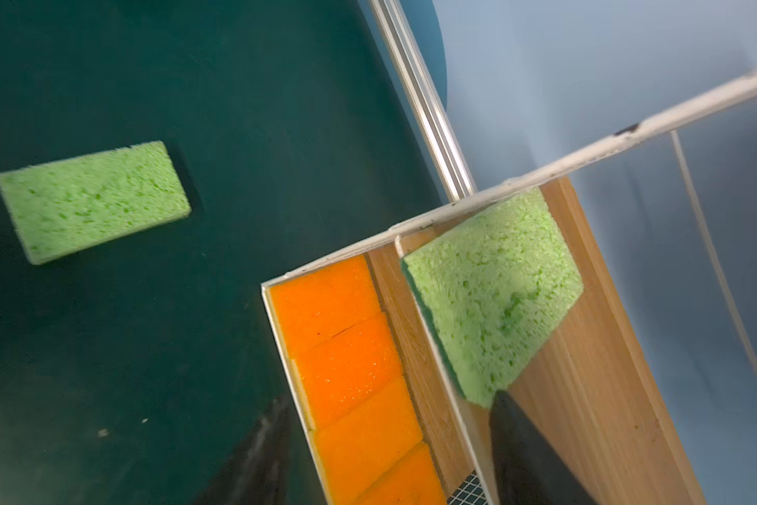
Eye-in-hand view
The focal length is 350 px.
### Moving the orange sponge @ column 361, row 444 so it sits at the wooden board @ column 584, row 390: farther from the camera, or closer to the camera?
closer

### With the green sponge @ column 77, row 202 as reference, answer right or left: where is the orange sponge @ column 361, row 444 in the image?
right

### Relative to the orange sponge @ column 361, row 444, is the wooden board @ column 584, row 390 on the left or the right in the image?
right

